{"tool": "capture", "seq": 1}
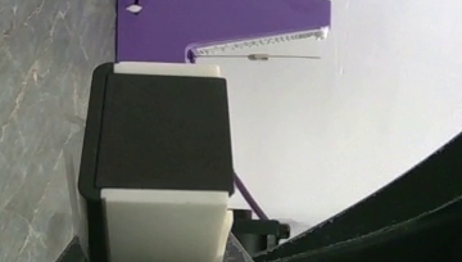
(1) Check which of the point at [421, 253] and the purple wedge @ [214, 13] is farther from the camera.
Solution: purple wedge @ [214, 13]
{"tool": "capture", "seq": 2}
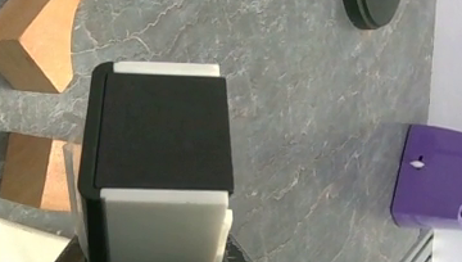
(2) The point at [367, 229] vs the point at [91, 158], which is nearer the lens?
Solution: point at [91, 158]
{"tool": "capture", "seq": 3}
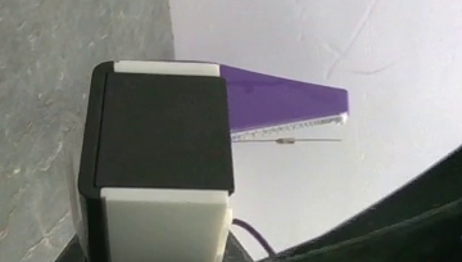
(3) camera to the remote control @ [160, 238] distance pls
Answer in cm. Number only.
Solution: 8.9
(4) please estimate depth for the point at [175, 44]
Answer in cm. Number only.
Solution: 74.2
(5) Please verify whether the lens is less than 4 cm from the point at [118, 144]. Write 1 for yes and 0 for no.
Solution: 0
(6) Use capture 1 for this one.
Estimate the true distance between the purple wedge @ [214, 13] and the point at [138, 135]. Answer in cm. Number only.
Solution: 45.9
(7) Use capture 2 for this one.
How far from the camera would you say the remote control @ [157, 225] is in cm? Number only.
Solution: 8.6
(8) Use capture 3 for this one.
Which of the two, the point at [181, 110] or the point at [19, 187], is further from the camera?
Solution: point at [19, 187]
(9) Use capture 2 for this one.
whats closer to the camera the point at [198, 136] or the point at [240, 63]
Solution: point at [198, 136]
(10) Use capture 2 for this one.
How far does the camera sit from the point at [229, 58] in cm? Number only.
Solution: 31.5
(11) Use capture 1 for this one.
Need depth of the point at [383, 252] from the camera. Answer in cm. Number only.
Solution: 18.0
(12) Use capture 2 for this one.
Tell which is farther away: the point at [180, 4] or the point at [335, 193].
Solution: point at [335, 193]
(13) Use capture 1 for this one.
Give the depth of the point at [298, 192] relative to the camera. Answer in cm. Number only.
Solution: 82.4
